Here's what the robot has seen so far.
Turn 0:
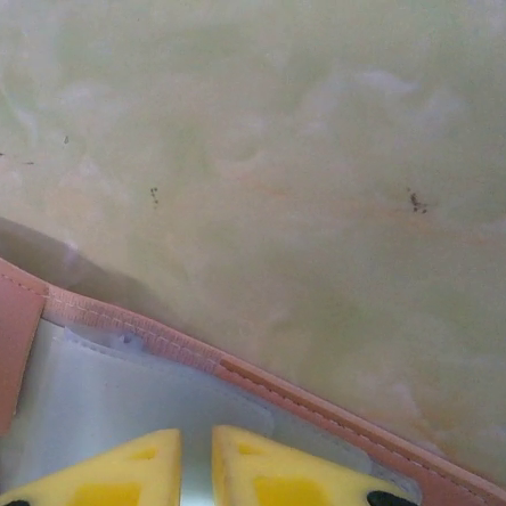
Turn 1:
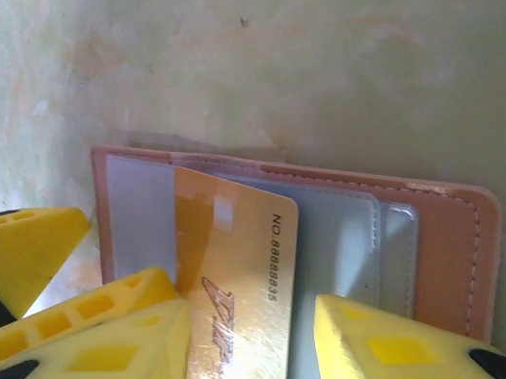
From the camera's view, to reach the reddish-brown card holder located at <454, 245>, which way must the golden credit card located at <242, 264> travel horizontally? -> right
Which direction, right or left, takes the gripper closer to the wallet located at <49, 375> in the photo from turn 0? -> left
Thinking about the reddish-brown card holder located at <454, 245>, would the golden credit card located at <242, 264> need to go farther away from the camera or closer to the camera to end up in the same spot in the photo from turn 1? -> closer
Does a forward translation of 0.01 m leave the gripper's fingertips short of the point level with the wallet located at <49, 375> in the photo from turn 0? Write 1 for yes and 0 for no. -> 1
